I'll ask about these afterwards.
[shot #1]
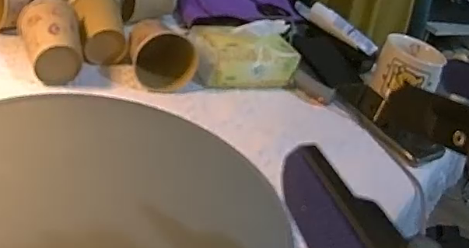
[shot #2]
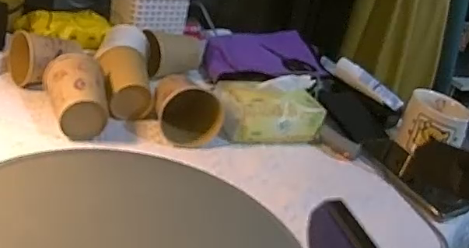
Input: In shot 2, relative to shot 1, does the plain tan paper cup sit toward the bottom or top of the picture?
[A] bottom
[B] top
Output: A
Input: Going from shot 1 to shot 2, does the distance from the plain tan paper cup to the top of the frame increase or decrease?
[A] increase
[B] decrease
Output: A
